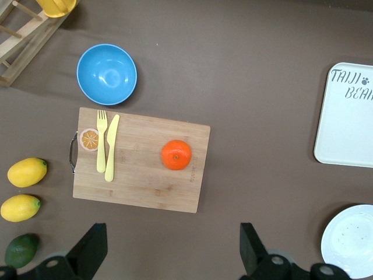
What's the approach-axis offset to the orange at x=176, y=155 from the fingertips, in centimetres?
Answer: 36.2 centimetres.
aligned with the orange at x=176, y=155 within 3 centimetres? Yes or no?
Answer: Yes.
